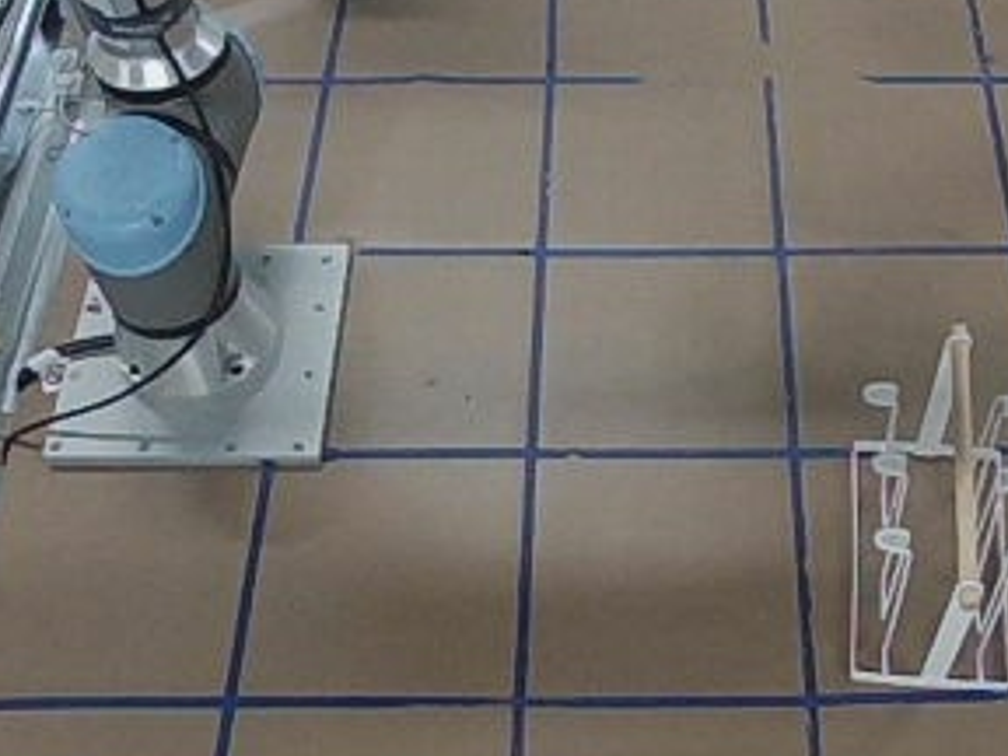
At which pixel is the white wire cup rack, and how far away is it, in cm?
(929, 554), 111.9 cm
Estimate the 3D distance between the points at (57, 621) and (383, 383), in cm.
35.3
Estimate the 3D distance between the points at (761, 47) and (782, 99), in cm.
8.5
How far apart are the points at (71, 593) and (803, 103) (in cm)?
88.6
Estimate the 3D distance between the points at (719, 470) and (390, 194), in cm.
47.4
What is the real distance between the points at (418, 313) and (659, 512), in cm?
32.6
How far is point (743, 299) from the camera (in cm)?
126.8
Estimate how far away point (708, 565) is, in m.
1.124
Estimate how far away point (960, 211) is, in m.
1.317
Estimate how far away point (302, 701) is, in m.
1.063
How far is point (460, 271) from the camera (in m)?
1.287
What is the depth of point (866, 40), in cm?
144.5
